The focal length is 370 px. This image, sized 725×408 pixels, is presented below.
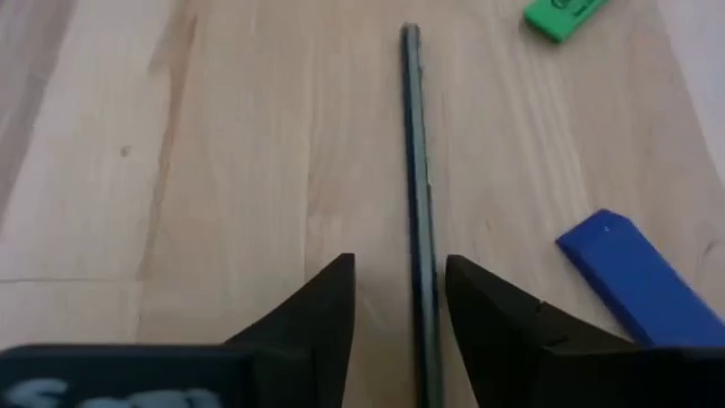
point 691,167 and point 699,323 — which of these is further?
point 691,167

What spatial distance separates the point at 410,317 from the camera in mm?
107

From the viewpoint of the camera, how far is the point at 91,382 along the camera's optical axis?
0.117 feet

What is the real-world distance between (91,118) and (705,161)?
0.21m

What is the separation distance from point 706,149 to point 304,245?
145 mm

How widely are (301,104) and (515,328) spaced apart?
0.10m

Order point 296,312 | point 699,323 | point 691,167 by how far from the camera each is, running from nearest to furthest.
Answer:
1. point 296,312
2. point 699,323
3. point 691,167

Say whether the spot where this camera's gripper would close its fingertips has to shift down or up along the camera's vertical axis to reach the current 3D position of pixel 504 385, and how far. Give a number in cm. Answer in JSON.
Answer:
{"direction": "down", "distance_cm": 1.7}

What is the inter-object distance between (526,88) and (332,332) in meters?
0.12

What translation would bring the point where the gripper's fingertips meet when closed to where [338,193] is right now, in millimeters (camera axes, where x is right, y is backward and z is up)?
(-19, -9, 23)

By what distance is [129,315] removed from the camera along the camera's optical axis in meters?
0.10

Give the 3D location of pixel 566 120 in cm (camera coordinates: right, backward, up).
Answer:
(7.3, -13.1, 3.1)

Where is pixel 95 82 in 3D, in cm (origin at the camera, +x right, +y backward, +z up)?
(-9.5, -12.9, 4.4)

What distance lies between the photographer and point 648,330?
0.10m

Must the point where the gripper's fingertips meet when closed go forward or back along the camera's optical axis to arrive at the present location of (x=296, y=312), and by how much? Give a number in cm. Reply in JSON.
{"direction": "back", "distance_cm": 4.0}

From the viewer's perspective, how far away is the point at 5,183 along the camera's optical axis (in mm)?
115

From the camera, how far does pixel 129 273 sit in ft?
0.35

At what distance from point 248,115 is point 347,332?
8.2 cm

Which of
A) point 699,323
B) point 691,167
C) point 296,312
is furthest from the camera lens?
point 691,167

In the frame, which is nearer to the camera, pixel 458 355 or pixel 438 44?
pixel 458 355

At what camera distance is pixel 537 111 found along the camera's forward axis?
0.432ft

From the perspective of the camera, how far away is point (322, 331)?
63 mm

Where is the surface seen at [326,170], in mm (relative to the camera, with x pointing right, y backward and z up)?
(-12, -121, 12)

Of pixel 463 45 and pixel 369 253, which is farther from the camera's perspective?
pixel 463 45

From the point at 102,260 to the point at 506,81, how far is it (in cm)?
14.8

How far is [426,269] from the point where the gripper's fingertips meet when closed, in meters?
0.009

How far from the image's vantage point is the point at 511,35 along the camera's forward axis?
14.3 cm
